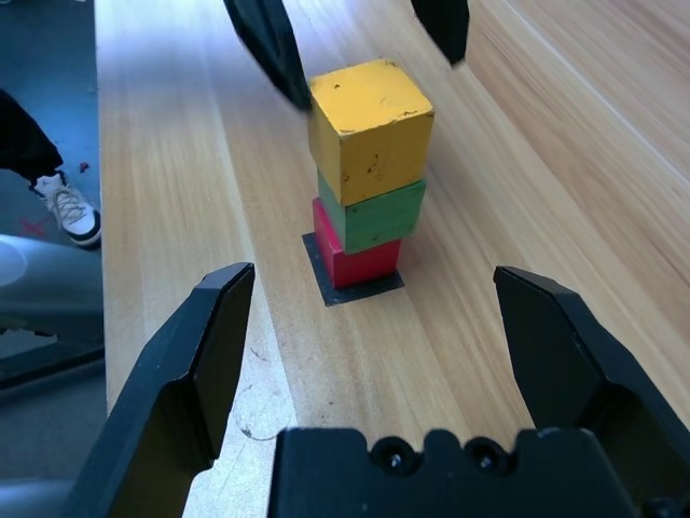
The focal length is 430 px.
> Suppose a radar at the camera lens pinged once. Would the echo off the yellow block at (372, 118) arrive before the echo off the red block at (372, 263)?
Yes.
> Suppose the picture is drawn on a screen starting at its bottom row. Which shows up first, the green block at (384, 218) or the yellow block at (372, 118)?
The green block.
